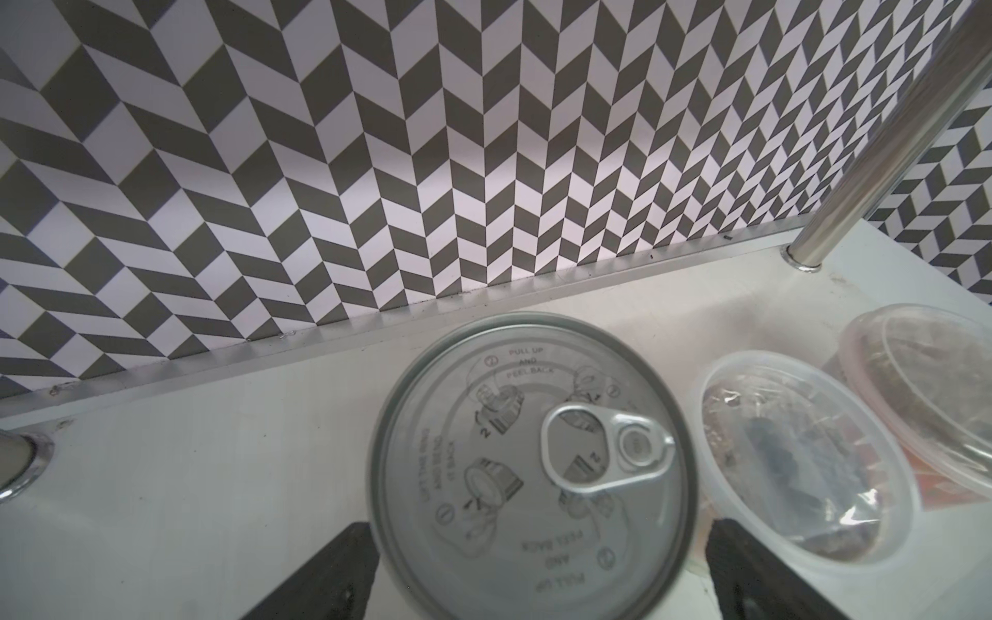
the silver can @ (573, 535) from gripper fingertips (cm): 2.9
